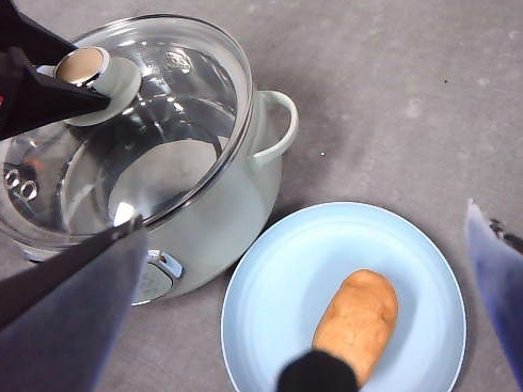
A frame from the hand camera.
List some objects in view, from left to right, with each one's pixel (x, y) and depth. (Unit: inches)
- light blue plate: [276, 297]; 16.9 in
- brown bread roll: [355, 328]; 14.0 in

